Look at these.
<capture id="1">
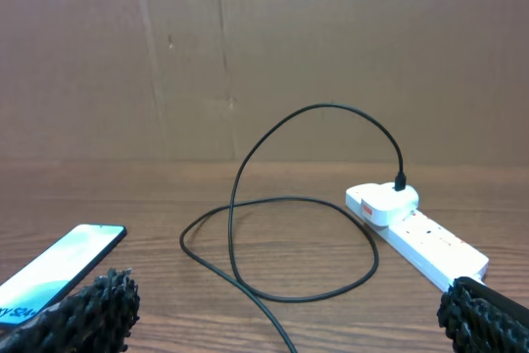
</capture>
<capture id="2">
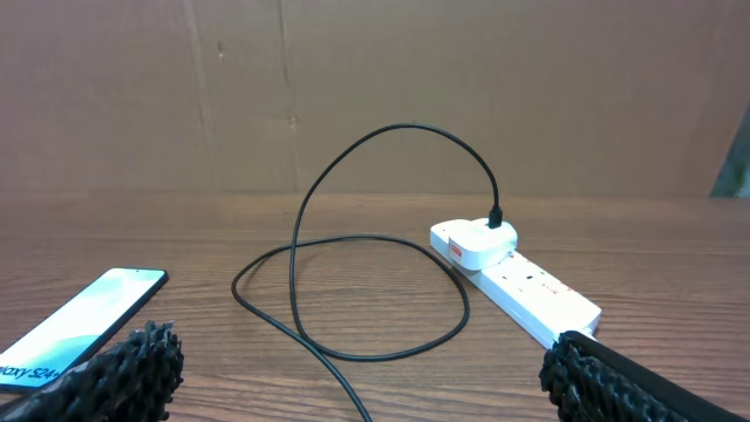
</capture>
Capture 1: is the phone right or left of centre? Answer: Left.
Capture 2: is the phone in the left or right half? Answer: Left.
